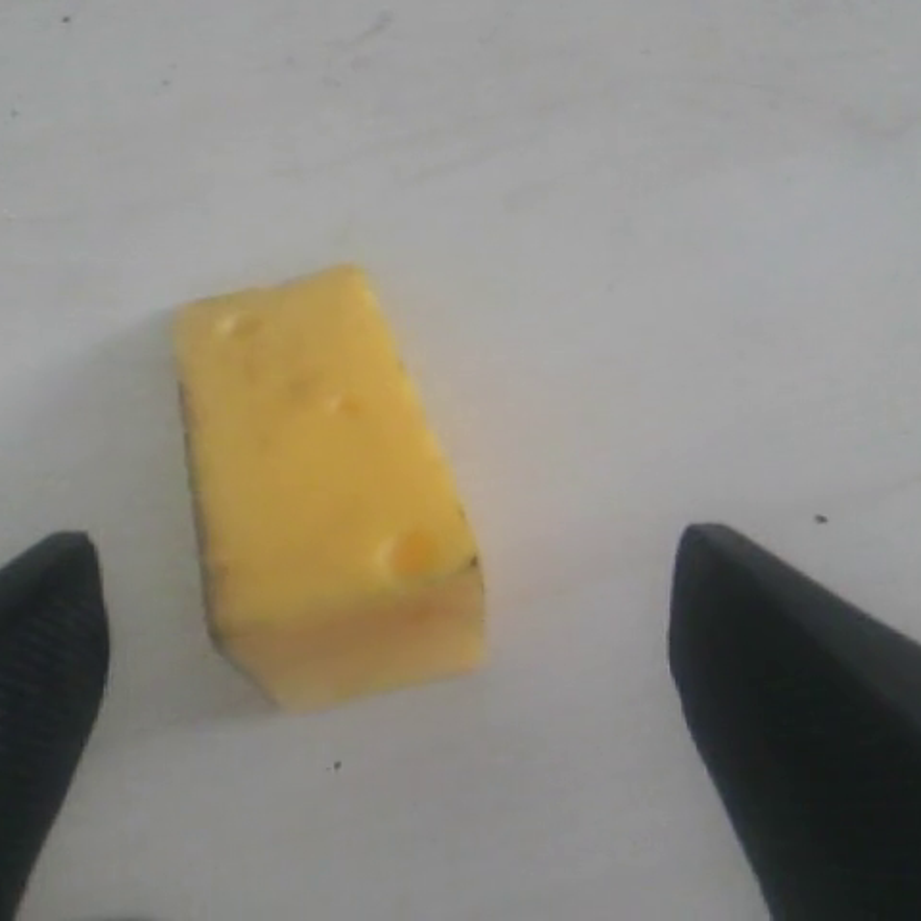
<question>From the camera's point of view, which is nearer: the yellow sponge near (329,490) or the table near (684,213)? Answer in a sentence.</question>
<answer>Comparing how far the yellow sponge near (329,490) and the table near (684,213) are from the camera, the nearer is the yellow sponge.</answer>
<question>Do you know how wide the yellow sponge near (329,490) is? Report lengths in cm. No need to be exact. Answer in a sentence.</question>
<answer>The breadth of the yellow sponge near (329,490) is about 3 cm.</answer>
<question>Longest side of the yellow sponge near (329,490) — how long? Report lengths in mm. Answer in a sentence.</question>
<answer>Tip to tip, the yellow sponge near (329,490) measures about 66 mm.</answer>
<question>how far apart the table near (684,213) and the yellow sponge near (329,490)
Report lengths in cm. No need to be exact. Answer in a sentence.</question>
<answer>Taking depth into account, the table near (684,213) and the yellow sponge near (329,490) are 9 cm apart.</answer>
